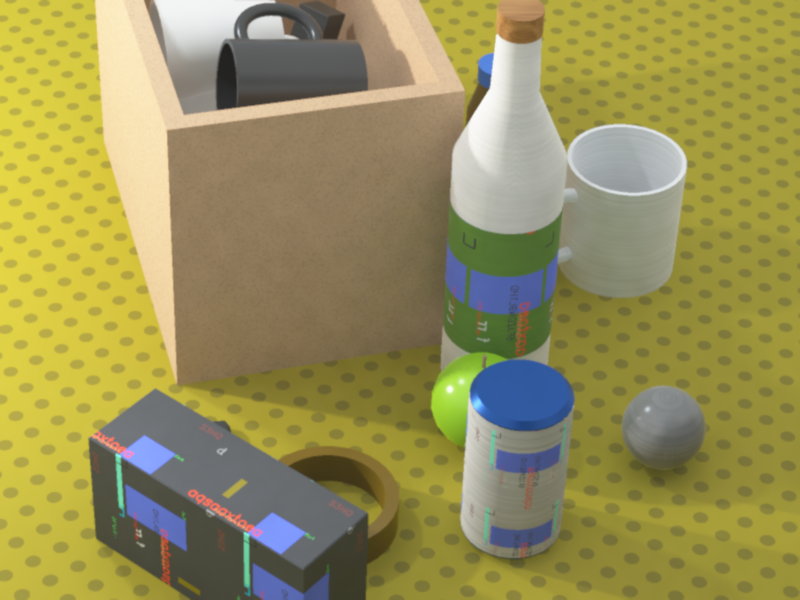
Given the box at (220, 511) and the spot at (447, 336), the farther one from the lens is the spot at (447, 336).
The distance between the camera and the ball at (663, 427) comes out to 1.52 m.
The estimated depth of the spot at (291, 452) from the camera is 1.56 m.
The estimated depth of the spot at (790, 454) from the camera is 1.57 m.
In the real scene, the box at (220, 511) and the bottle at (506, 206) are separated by 0.28 m, point to point.
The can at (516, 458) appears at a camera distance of 1.43 m.
